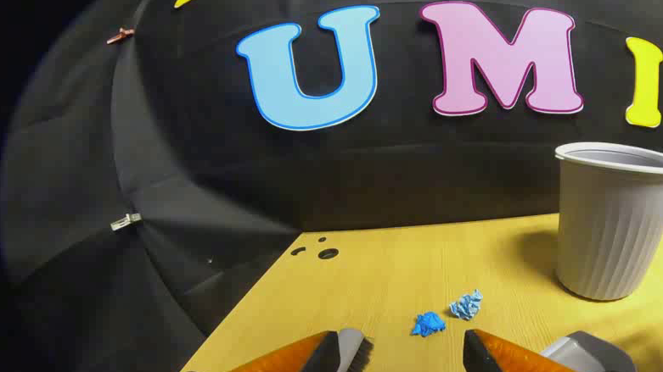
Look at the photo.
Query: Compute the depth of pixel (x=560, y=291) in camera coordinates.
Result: about 30.9 cm
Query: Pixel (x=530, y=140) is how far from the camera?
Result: about 48.3 cm
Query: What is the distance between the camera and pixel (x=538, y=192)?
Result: about 53.7 cm
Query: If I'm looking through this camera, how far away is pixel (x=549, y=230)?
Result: about 49.9 cm
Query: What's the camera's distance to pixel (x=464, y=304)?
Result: about 35.7 cm
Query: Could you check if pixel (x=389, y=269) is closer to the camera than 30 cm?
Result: no
